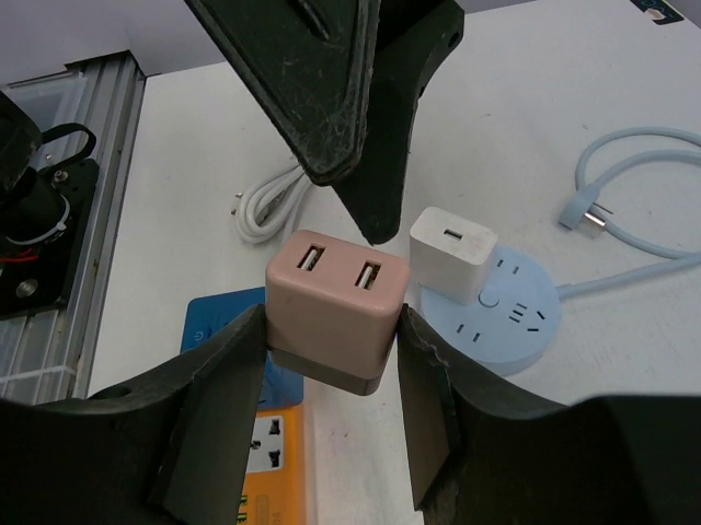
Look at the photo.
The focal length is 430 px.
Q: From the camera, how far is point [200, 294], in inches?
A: about 15.1 in
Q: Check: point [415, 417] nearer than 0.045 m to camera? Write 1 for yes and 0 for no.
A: 0
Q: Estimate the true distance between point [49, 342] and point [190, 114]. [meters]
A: about 0.314 m
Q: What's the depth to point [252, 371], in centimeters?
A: about 12.1 cm
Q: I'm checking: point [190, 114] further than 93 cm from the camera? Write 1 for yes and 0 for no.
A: 0
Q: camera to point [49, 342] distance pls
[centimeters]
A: about 37.5 cm
